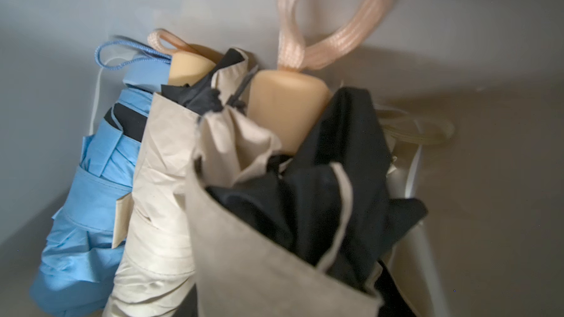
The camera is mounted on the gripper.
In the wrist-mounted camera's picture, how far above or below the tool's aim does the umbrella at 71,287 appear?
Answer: down 1.8 inches
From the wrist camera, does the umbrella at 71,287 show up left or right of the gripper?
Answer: left
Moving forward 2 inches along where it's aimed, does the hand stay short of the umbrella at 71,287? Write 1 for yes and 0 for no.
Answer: 0
